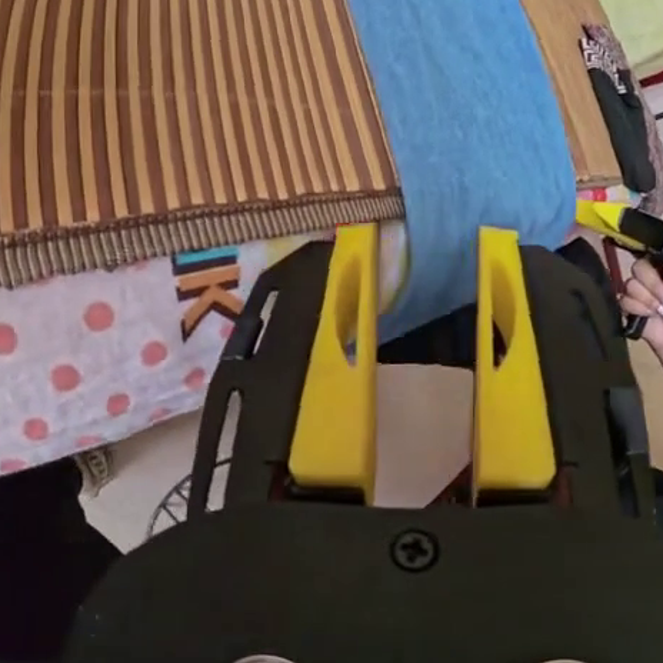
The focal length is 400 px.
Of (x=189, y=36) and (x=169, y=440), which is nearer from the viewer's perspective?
(x=189, y=36)

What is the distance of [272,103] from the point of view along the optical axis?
16.8cm

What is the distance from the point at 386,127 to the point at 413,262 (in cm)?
8.1

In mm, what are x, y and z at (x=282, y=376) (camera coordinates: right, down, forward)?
(-10, 9, 85)

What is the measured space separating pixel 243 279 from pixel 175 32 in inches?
4.40

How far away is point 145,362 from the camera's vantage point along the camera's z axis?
0.150 metres

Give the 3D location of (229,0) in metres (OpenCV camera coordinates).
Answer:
(-0.061, -0.155, 0.154)

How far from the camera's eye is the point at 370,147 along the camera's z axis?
206mm

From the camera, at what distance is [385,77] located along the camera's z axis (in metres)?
0.212

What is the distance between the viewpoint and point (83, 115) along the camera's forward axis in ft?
0.399

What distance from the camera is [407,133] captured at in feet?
0.726

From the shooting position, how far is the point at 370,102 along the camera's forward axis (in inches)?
8.23

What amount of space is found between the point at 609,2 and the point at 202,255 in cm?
222.5

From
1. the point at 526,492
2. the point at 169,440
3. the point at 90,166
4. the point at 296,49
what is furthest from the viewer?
the point at 169,440

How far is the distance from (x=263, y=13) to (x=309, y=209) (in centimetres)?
10.7

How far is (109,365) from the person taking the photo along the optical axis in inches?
5.55

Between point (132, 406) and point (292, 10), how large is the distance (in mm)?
207

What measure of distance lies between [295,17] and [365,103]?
6.4 centimetres

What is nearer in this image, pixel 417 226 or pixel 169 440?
pixel 417 226

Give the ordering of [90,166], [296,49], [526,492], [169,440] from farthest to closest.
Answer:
[169,440]
[296,49]
[90,166]
[526,492]

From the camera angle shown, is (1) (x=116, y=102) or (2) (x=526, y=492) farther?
(1) (x=116, y=102)

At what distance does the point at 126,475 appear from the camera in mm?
726

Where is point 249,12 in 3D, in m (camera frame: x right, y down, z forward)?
(-0.051, -0.152, 0.160)
